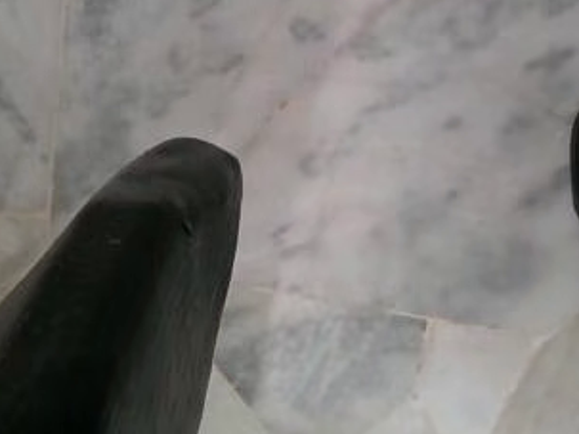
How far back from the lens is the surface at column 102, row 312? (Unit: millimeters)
around 67 mm
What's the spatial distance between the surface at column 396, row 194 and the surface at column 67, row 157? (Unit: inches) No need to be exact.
around 12 in
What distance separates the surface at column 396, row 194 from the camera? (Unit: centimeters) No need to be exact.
around 65 cm
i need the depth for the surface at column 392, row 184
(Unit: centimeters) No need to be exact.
around 65 cm
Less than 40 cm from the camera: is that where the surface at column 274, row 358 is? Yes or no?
no
